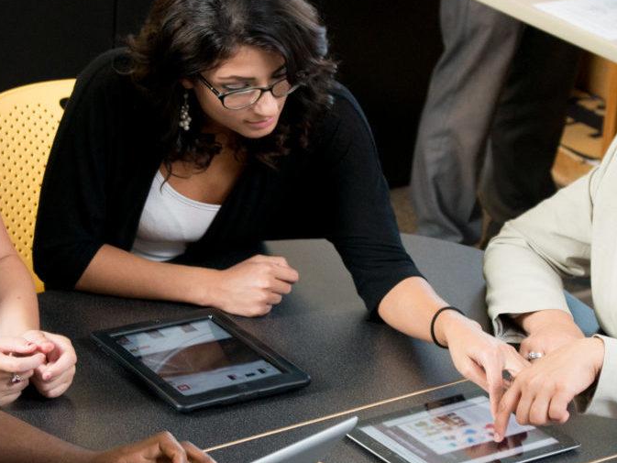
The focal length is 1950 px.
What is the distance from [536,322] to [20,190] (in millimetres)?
989

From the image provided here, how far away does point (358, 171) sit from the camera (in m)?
2.74

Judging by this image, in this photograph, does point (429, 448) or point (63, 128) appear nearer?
point (429, 448)

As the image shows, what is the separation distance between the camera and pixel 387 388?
241 centimetres

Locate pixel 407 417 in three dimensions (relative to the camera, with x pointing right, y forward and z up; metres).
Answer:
(0.12, 2.32, -0.22)

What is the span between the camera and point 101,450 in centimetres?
218

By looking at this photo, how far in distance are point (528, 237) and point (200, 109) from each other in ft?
1.66

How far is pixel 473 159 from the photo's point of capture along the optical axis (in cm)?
455

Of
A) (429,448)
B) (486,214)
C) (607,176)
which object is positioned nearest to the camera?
(429,448)

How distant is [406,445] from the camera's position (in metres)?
2.24

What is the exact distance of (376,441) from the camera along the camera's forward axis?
88.5 inches

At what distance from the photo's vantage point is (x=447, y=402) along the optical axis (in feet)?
7.77

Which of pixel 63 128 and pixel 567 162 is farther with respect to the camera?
pixel 567 162

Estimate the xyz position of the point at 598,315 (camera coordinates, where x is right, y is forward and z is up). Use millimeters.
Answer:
(405, 2719, -118)

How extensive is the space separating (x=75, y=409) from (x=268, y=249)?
0.60 meters

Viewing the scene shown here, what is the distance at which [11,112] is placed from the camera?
312 cm

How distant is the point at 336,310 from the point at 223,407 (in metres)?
0.35

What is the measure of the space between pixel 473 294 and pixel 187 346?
18.4 inches

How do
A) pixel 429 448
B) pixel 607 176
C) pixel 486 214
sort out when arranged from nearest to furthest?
pixel 429 448
pixel 607 176
pixel 486 214

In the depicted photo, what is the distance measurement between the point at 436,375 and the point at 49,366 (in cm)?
50

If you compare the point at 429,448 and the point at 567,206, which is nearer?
the point at 429,448

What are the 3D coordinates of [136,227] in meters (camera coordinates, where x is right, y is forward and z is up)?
(-0.25, 2.77, 0.01)

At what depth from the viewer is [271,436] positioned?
2.25m
